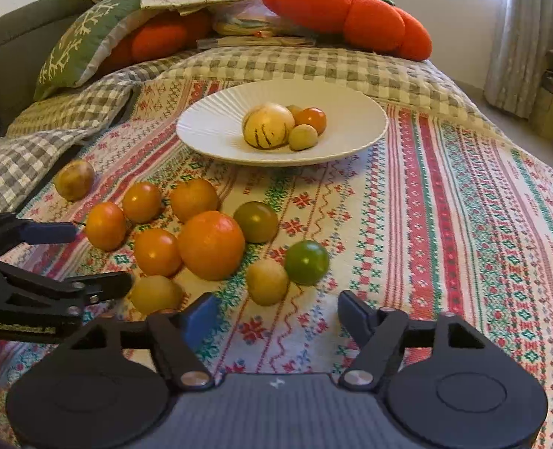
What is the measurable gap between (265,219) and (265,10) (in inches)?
24.11

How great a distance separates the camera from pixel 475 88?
62.32 inches

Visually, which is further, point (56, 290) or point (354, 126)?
point (354, 126)

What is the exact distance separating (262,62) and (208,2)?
283 millimetres

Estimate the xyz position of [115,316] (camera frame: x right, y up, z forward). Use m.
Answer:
(-0.109, -0.061, 0.157)

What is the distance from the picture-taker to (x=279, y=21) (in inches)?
19.71

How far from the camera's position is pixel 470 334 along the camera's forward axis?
6.6 centimetres

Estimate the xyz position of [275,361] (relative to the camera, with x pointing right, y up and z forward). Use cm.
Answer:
(-0.1, -7.4, 13.6)

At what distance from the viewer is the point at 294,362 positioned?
5.32 inches

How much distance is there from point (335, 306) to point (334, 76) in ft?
1.07

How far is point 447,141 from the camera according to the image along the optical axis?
0.30m

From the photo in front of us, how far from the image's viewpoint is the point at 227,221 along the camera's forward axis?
0.17 meters

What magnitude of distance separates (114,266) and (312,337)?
0.502 feet

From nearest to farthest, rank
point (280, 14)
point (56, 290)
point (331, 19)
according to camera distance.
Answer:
point (56, 290) → point (331, 19) → point (280, 14)

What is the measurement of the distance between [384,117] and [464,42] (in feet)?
7.12

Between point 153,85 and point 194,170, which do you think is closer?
point 194,170

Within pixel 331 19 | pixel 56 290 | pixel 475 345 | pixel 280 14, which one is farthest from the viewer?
pixel 280 14

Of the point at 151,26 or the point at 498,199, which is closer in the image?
the point at 498,199

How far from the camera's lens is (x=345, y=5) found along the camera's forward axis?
0.36 meters

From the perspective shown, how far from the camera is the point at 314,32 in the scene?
474 millimetres

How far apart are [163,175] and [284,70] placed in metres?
0.24

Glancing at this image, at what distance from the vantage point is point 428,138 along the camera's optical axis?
30.4 centimetres

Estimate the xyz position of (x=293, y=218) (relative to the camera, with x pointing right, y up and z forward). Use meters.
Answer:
(0.013, 0.004, 0.213)
